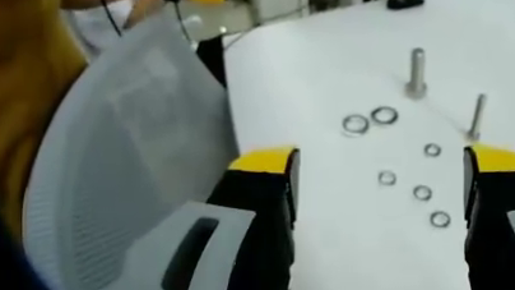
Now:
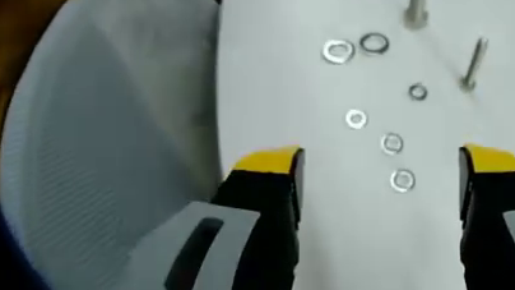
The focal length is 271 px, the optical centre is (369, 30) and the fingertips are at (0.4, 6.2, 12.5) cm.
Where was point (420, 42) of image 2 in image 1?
[424, 109]
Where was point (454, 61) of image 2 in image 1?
[458, 120]
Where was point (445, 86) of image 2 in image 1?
[454, 141]
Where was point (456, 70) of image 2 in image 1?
[462, 126]
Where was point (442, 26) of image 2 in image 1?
[441, 92]
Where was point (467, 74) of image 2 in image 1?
[471, 128]
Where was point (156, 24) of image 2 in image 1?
[168, 107]
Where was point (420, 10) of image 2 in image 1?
[419, 82]
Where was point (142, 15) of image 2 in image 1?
[153, 97]
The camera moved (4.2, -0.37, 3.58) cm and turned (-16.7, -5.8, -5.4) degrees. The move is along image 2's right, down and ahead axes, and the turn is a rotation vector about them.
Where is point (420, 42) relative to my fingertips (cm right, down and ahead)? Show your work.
In image 1: (424, 109)
Lens distortion: too large to triangulate
Depth ≈ 30.1 cm
Right of the camera = (x − centre x) × depth / focal length = (420 − 369) × 30.1 / 271 = 5.7 cm
Down from the camera = (y − centre y) × depth / focal length = (42 − 30) × 30.1 / 271 = 1.3 cm
Offset = (right, down, depth) − fingertips = (5.7, 1.3, 30.1) − (0.4, 6.2, 12.5) = (5.3, -4.9, 17.6) cm
Would the fingertips close on that exact spot? no
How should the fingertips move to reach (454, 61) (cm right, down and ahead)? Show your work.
In image 1: (458, 120)
Lens distortion: too large to triangulate
Depth ≈ 27.7 cm
Right of the camera ≈ 9.0 cm
Down from the camera ≈ 3.4 cm
Offset = (right, down, depth) − fingertips = (9.0, 3.4, 27.7) − (0.4, 6.2, 12.5) = (8.6, -2.8, 15.2) cm
Would the fingertips close on that exact spot? no
